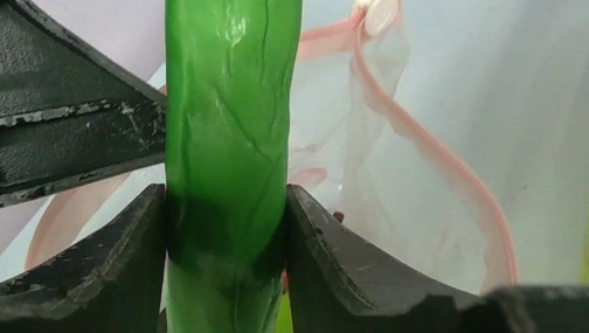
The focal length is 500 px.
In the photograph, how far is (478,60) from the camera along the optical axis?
555 millimetres

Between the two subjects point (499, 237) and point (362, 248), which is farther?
point (499, 237)

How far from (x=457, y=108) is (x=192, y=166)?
1.474ft

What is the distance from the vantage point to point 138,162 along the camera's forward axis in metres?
0.163

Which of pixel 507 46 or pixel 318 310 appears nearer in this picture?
pixel 318 310

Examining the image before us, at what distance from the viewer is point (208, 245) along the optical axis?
122 mm

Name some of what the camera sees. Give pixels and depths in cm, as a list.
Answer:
- pepper (233, 33): 10.5 cm

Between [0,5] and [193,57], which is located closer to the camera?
[193,57]

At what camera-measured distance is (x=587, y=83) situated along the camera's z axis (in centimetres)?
50.3

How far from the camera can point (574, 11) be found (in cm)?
56.6

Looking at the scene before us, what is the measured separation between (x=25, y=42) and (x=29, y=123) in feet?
0.079

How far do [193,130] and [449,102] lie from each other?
1.501 feet

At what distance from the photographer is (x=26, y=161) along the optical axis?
14.2 cm

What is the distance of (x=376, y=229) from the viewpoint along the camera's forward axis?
1.512ft

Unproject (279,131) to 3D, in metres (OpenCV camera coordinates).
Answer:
(-0.004, -0.008, 0.118)

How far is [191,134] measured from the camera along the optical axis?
114 mm

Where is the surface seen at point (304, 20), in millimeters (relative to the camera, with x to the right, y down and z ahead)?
(12, -197, 674)

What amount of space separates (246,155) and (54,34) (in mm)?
77
